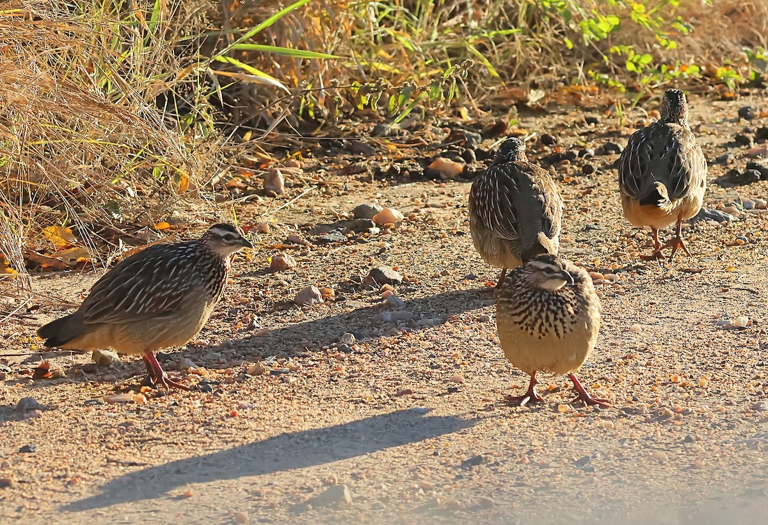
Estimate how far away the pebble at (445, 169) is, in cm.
1856.2
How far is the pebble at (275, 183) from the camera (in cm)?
1762.5
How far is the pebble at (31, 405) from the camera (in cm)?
1034.4
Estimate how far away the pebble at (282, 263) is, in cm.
1457.8
